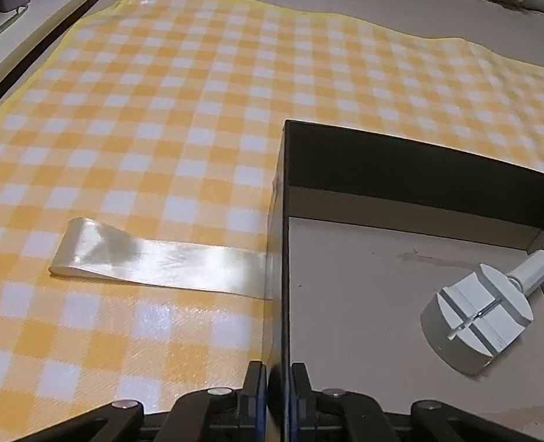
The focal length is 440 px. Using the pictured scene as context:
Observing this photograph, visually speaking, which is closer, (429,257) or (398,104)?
(429,257)

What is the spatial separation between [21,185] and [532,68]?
0.639 meters

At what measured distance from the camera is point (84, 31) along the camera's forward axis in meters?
0.416

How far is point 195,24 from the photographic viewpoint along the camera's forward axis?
0.456 meters

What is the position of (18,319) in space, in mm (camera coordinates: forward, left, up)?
(194, 132, -47)

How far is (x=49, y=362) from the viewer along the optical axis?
181 mm

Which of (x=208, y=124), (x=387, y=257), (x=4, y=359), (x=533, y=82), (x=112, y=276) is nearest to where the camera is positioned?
(x=4, y=359)

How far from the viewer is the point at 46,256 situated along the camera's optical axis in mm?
223

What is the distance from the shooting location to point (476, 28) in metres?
0.609

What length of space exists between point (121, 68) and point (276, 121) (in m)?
0.163

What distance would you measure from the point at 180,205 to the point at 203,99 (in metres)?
0.130

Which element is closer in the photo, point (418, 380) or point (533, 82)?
point (418, 380)

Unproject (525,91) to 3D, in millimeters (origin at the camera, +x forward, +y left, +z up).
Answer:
(473, -321, 175)

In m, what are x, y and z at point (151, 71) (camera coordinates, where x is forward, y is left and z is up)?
(0.378, 0.111, 0.141)

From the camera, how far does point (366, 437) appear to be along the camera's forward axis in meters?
0.075

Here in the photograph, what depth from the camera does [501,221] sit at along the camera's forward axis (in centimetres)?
26.7

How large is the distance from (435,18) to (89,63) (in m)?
0.523

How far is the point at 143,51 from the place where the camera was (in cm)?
40.3

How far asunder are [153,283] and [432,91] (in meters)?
0.364

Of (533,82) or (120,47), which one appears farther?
(533,82)

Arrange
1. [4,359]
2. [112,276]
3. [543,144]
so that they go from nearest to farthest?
1. [4,359]
2. [112,276]
3. [543,144]

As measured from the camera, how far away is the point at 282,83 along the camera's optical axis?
39.3 cm

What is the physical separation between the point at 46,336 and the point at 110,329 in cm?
3.4
